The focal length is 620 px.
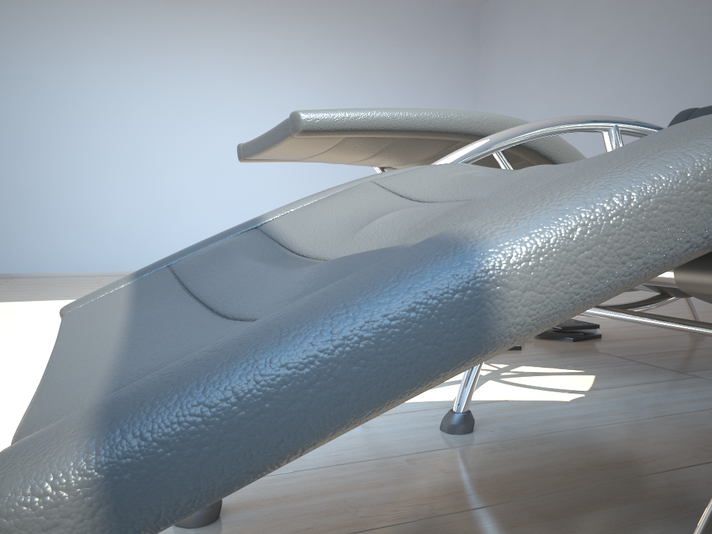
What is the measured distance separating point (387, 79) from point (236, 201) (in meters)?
2.08

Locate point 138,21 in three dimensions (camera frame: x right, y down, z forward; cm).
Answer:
(-196, -221, 556)

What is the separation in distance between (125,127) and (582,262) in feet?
19.2

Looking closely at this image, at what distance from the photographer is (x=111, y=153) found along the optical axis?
554 centimetres

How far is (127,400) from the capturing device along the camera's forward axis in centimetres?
26

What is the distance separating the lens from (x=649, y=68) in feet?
15.8

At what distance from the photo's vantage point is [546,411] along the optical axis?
4.96ft

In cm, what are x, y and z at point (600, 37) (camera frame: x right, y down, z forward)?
(209, -197, 528)

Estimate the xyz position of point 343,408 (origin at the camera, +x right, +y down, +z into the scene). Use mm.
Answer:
(-5, 60, 261)

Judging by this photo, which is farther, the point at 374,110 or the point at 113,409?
the point at 374,110

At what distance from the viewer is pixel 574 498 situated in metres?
1.03

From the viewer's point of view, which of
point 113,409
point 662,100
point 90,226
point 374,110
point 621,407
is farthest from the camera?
point 90,226

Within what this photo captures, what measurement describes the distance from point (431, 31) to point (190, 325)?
6.82m

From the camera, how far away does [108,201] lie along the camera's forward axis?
555 cm

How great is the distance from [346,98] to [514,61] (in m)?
1.78

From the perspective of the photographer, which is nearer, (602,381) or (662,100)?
(602,381)

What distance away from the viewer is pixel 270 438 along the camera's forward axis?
0.25m

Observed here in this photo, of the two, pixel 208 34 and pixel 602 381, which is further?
pixel 208 34

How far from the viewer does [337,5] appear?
627cm

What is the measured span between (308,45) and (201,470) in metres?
6.37

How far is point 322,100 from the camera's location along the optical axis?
626 centimetres

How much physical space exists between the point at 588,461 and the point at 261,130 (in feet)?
17.5

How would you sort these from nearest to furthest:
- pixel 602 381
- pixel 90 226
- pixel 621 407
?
pixel 621 407 < pixel 602 381 < pixel 90 226
